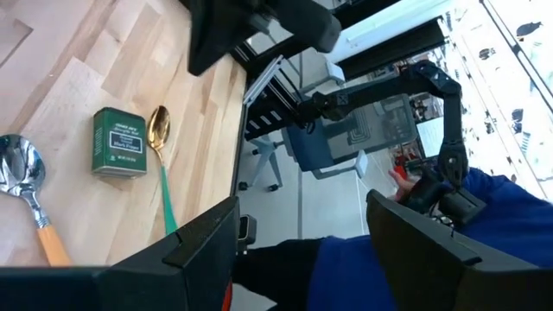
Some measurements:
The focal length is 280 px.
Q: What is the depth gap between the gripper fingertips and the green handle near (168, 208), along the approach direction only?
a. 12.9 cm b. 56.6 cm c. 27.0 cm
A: c
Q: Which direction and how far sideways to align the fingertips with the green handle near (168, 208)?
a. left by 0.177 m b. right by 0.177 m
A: a
